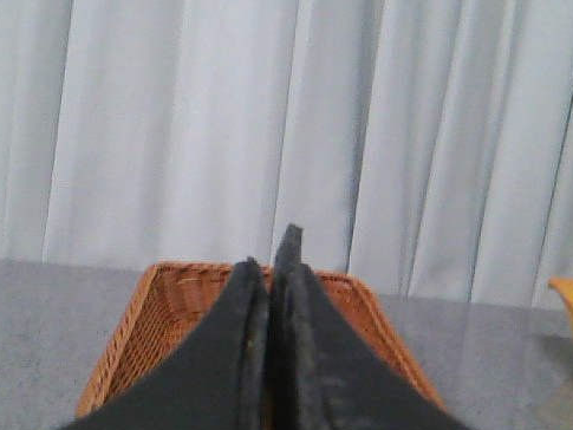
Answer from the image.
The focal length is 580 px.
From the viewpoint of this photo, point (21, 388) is 19.7 in away.
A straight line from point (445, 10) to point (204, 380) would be 31.7 in long.
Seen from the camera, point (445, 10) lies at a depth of 30.9 in.
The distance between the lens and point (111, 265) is 32.6 in.
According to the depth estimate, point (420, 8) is 30.5 in from the camera.
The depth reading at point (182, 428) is 2.5 in.
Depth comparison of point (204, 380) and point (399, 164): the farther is point (399, 164).
